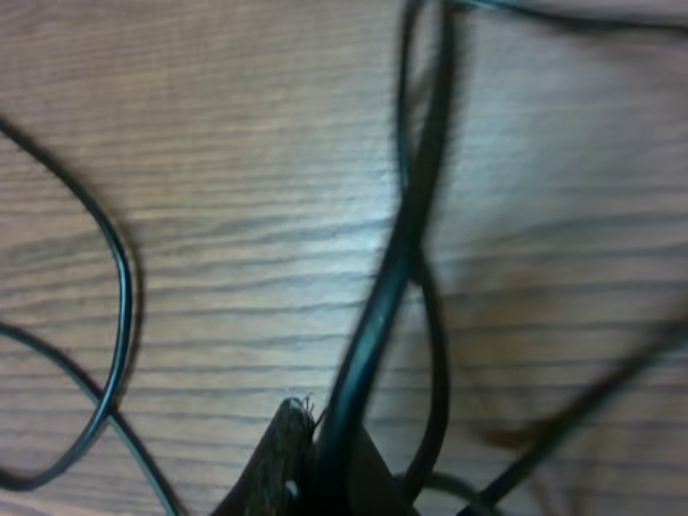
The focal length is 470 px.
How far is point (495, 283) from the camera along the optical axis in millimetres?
153

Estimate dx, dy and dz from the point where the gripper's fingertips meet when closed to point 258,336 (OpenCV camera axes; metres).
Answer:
(-0.028, -0.005, 0.077)

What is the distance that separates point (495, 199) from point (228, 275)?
0.322 feet

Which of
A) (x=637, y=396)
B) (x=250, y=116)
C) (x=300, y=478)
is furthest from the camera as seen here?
(x=250, y=116)

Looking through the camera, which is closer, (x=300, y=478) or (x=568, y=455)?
(x=300, y=478)

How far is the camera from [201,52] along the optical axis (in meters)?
0.173

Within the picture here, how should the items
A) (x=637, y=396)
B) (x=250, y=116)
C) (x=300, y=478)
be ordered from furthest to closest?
(x=250, y=116) > (x=637, y=396) > (x=300, y=478)

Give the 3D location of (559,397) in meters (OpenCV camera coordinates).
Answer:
(0.069, 0.045, 0.150)

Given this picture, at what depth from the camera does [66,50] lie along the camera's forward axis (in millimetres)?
186

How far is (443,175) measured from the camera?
0.509ft

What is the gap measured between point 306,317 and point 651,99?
0.129m

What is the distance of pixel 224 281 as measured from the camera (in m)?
0.174

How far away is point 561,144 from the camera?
5.80 inches

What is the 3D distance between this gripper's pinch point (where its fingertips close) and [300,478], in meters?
0.030

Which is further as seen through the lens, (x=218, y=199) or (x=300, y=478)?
(x=218, y=199)

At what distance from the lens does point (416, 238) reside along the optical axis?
6.14 inches

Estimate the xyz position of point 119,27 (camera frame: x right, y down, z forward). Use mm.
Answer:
(-89, -91, 180)

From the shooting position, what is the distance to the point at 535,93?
0.148m

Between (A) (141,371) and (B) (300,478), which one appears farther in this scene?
(A) (141,371)

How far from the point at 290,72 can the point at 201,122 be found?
0.039 metres

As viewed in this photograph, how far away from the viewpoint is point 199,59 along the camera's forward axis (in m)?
0.173

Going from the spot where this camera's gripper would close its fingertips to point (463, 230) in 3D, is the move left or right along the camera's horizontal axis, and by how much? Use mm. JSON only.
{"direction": "right", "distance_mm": 43}

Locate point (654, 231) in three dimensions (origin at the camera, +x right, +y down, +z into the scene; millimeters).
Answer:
(94, -8, 143)

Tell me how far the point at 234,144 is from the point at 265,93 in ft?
0.071

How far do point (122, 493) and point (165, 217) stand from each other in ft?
0.381

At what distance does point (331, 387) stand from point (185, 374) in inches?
2.34

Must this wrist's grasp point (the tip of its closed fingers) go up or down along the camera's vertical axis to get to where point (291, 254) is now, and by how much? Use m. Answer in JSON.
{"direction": "up", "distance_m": 0.036}
